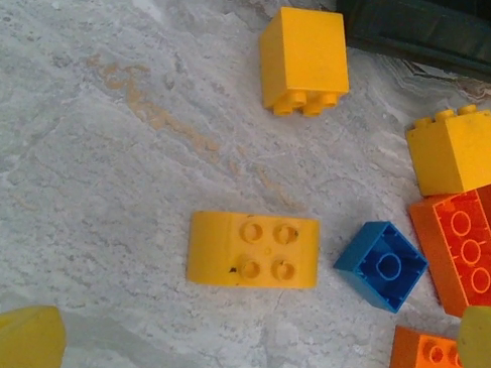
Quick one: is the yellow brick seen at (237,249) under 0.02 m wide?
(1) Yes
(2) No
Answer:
(2)
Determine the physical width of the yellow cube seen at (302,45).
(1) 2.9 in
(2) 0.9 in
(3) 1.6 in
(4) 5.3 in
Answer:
(3)
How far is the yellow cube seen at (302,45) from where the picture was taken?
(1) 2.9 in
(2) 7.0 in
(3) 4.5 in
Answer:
(2)
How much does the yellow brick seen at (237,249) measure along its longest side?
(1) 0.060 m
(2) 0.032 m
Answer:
(1)
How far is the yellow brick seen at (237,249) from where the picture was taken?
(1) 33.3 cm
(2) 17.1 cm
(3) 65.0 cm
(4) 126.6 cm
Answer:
(2)
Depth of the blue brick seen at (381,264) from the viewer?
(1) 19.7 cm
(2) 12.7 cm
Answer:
(1)
